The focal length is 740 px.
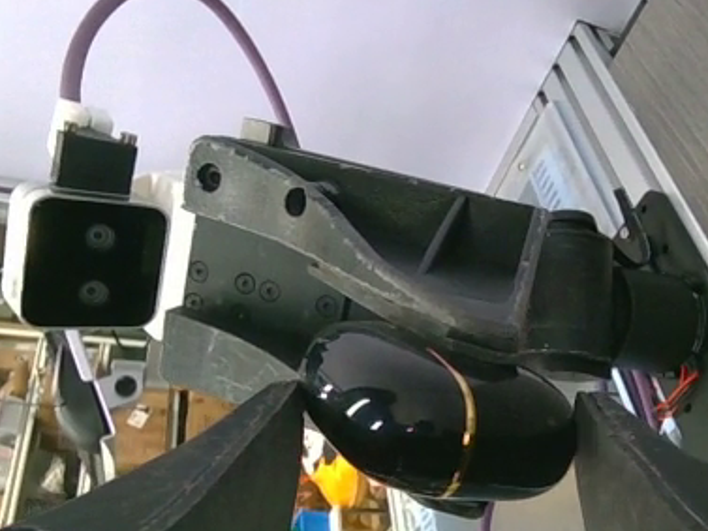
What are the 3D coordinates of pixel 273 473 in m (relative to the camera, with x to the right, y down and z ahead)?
(-0.013, 0.034, 0.119)

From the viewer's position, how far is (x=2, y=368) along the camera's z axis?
3.956 meters

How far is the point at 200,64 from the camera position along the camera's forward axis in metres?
0.638

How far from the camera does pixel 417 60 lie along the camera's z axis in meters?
0.659

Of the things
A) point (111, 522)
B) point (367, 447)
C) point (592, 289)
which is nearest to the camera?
point (111, 522)

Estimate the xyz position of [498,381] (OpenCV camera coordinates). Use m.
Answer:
(0.024, 0.020, 0.120)

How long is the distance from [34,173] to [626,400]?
1.794 ft

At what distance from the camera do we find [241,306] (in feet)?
0.733

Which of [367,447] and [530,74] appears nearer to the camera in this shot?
[367,447]

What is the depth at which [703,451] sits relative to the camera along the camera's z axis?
1.335 feet

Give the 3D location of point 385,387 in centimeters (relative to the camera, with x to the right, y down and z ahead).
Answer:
(0.5, 2.0, 11.8)

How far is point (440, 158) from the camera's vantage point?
2.422 ft

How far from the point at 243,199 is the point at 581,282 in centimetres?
22.4

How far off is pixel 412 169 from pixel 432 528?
15.00 inches

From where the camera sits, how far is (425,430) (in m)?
0.114

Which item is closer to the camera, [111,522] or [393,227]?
[111,522]

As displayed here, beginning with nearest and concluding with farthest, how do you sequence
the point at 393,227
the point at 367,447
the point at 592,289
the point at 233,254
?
the point at 367,447 < the point at 393,227 < the point at 233,254 < the point at 592,289

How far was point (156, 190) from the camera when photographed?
0.807 ft

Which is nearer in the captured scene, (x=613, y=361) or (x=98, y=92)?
(x=613, y=361)

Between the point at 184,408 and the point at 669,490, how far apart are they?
167.15 inches

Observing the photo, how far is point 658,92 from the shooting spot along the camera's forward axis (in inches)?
20.14

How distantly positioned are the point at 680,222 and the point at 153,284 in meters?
0.351

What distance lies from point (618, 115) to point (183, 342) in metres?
0.443
